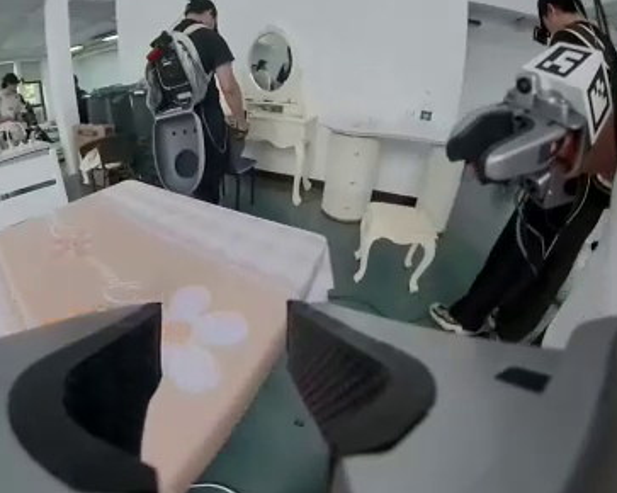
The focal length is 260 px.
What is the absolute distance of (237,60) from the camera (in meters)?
2.034

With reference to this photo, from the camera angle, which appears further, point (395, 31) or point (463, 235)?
point (463, 235)

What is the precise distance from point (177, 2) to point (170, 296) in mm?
3209

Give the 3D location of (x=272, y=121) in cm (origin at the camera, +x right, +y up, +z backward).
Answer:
(-26.8, 105.9, -200.5)

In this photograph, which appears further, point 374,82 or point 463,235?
point 463,235

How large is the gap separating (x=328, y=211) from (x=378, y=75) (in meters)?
1.257

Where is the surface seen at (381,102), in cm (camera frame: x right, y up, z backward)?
(70.1, 120.5, -206.4)

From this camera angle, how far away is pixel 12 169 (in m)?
0.480

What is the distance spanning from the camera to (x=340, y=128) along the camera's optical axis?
5.879ft

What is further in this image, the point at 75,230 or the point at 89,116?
the point at 89,116

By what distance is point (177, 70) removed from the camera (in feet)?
3.018

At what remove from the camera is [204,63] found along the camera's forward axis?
98.8 cm

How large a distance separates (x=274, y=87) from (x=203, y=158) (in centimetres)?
149.4

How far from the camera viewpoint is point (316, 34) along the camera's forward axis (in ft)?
5.951

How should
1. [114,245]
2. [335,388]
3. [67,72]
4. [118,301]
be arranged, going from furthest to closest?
[67,72] > [114,245] > [118,301] > [335,388]

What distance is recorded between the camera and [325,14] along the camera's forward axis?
1699 mm

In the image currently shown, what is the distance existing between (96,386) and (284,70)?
259.1 centimetres

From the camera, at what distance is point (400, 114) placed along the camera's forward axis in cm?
208.9

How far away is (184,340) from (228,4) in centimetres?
289.1

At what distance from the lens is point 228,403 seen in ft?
0.889

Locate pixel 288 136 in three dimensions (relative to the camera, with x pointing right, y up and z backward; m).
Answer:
(-0.143, 0.922, -2.050)

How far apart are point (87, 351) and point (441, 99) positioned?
2.576 metres

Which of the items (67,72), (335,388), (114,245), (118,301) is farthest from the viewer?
(67,72)
